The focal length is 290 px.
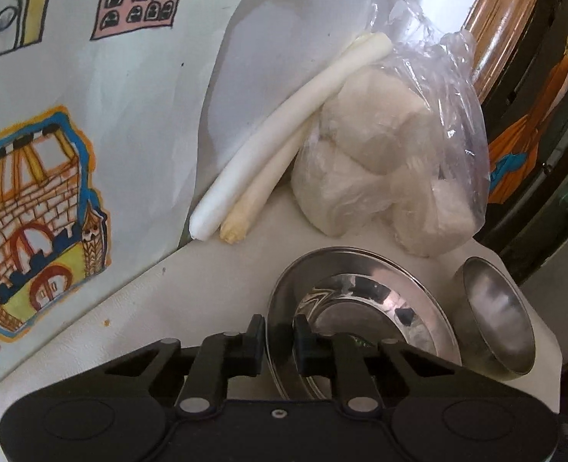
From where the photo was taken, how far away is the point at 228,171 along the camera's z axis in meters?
0.195

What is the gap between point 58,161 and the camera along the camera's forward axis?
8.3 cm

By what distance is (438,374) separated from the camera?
71 millimetres

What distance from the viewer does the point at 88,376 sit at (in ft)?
0.190

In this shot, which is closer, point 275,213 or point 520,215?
point 275,213

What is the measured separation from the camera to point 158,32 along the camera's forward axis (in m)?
0.085

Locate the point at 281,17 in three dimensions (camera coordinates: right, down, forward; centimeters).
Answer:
(-0.1, -12.5, 13.4)

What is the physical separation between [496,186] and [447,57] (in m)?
0.912

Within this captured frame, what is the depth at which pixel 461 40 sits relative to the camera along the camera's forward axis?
0.513 feet

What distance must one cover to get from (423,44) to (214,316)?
26.3 centimetres

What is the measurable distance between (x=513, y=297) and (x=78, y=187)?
36.9cm

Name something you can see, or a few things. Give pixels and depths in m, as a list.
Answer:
- shiny steel plate (368, 307): 0.203 m

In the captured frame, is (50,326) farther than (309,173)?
No

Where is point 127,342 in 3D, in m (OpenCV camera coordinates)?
(-0.089, 0.062, 0.136)

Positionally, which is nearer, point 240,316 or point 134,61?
point 134,61

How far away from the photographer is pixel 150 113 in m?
0.112

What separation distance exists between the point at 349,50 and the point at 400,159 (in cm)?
10.4

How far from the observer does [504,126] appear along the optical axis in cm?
55.9
